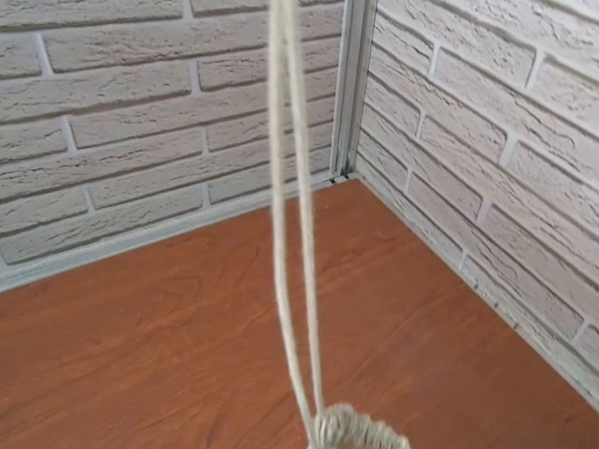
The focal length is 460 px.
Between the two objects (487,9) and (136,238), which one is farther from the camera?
(136,238)

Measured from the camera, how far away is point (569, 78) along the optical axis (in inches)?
17.31

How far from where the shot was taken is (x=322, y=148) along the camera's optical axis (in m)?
0.833

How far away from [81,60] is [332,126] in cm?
38.6

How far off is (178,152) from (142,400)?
0.327 meters

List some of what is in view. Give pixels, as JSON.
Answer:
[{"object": "thin off-white drawstring cord", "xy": [289, 107]}]

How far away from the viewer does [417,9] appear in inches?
23.74

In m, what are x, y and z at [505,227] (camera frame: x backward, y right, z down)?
(-0.564, 0.269, 0.003)

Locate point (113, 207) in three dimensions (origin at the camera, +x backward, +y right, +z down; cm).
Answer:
(-69.6, -24.9, -2.2)

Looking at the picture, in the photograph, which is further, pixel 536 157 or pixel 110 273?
pixel 110 273

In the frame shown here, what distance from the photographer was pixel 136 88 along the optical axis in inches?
24.44

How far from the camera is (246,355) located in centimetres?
54.2

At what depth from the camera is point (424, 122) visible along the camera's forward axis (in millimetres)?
646

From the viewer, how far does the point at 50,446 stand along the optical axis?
0.469 metres

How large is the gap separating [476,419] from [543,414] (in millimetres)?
80

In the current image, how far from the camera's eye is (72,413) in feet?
1.617

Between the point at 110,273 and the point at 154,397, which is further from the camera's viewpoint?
the point at 110,273

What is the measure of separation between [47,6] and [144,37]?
0.097 meters
